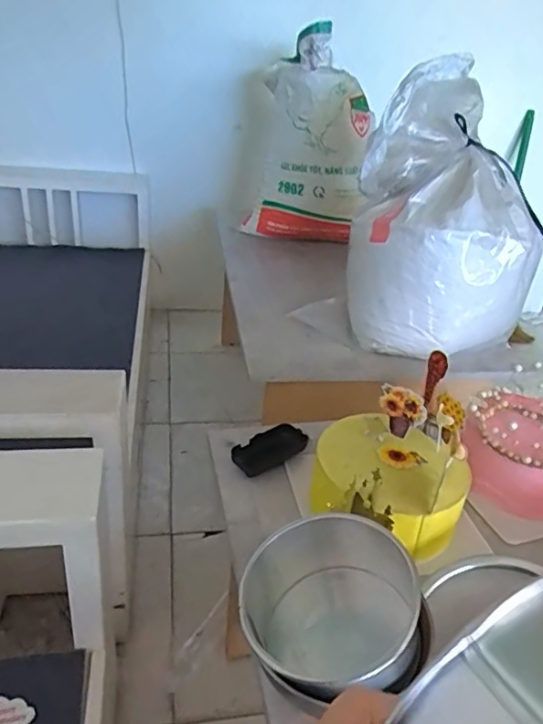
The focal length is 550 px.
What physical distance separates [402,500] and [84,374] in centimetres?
49.2

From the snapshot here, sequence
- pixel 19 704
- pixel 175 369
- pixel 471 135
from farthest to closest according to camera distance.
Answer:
pixel 175 369 → pixel 471 135 → pixel 19 704

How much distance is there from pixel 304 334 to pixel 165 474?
0.554 m

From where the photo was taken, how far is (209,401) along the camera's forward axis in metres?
2.155

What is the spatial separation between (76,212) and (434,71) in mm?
1277

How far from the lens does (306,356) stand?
1.042m

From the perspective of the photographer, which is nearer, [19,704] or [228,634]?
[19,704]

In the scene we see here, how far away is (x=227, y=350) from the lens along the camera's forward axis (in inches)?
79.70

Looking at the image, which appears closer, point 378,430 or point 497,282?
point 378,430

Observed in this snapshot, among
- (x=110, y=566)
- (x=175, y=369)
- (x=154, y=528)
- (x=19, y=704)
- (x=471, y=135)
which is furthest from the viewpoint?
(x=175, y=369)

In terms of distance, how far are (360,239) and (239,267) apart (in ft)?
1.372

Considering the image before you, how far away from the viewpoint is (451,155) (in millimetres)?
1043

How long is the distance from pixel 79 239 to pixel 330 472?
1708mm

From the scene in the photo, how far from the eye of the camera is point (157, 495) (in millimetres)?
1334

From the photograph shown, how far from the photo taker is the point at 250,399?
218.0 cm

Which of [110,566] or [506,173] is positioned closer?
[110,566]

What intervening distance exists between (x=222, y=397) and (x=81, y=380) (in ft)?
4.462

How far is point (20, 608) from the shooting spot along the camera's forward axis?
1021 millimetres

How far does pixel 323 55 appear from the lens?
1572mm

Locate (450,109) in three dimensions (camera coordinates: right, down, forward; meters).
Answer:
(0.350, -0.495, 1.075)

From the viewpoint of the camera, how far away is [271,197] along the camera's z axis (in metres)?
1.563

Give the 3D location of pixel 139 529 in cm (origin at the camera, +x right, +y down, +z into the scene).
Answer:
(-29.8, 37.8, 123.7)

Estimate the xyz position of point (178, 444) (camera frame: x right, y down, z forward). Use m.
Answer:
(-0.257, 0.229, 1.517)
